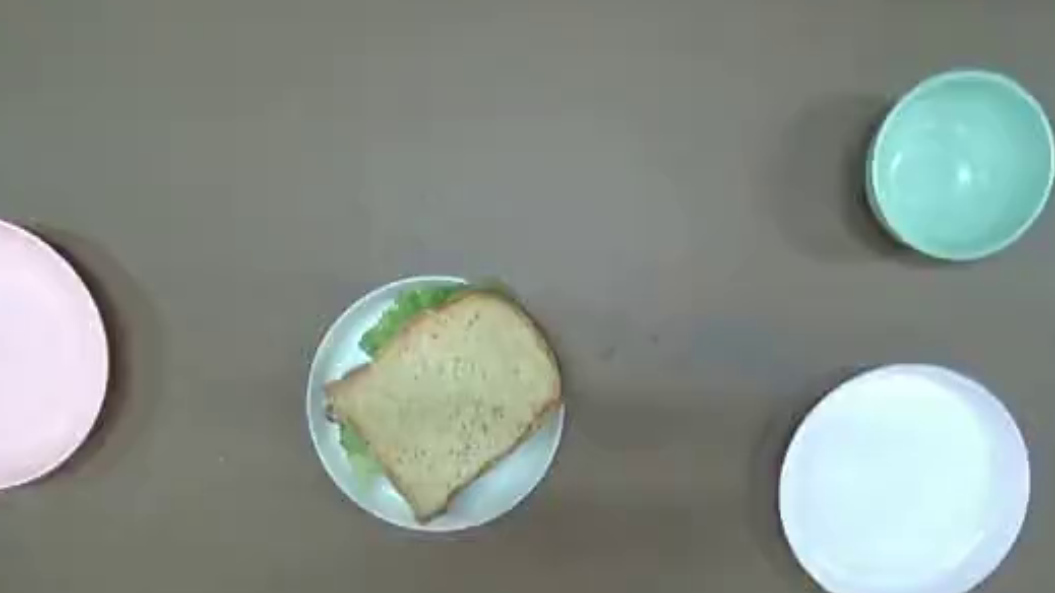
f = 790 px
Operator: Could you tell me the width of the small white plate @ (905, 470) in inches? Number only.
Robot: 7.3
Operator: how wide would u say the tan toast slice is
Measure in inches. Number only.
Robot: 5.4
